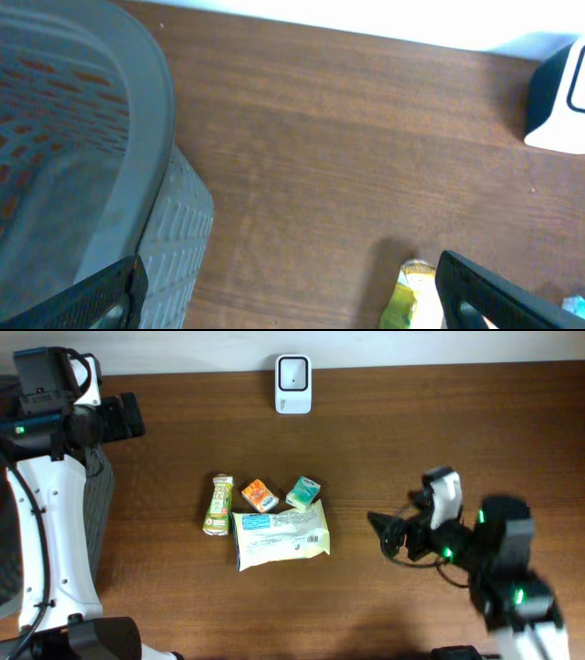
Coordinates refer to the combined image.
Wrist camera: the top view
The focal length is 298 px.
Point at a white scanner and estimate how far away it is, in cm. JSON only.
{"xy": [558, 100], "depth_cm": 36.0}
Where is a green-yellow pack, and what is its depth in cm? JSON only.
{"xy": [408, 297], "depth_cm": 33.7}
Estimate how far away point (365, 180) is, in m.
0.402
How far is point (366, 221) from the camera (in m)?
0.388
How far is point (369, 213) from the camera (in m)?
0.391
